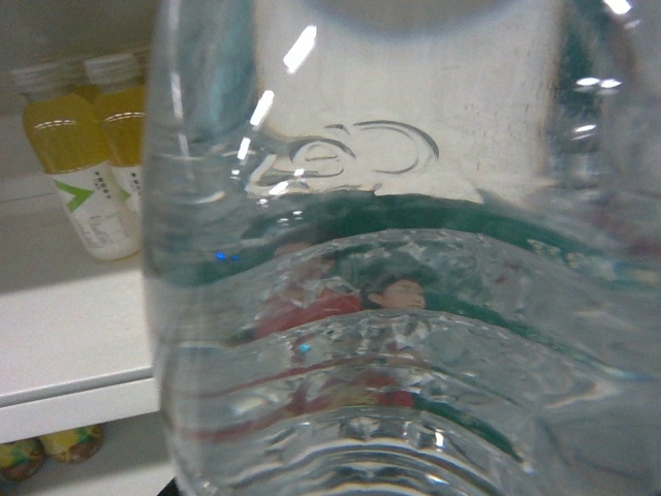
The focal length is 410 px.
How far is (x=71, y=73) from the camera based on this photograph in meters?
0.370

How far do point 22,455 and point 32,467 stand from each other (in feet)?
0.097

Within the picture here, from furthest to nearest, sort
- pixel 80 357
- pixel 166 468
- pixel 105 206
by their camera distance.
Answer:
pixel 166 468 > pixel 105 206 > pixel 80 357

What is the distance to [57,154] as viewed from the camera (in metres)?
0.373

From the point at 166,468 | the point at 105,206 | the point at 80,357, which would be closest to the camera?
the point at 80,357

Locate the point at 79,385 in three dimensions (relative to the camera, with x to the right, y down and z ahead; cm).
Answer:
(-18.8, 9.4, 29.9)

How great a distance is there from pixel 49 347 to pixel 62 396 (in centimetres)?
6.1

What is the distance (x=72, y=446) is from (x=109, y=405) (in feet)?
1.156

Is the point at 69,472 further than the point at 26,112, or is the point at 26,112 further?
the point at 69,472

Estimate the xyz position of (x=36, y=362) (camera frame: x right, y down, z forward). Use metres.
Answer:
(-0.235, 0.082, 0.321)

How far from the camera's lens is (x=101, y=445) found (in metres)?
0.599

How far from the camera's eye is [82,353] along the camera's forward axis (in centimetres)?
32.1

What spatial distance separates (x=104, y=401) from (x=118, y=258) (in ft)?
0.583

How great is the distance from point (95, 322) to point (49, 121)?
0.185m

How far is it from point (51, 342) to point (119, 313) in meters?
0.054

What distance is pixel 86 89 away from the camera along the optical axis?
1.228ft

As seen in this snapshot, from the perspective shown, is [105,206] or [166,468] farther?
[166,468]

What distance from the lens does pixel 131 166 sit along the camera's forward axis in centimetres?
36.8

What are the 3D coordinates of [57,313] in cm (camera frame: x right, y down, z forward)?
(-25.3, 5.1, 37.2)

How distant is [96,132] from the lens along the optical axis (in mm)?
376

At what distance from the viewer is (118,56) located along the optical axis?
345 mm

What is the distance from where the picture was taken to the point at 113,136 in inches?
14.16
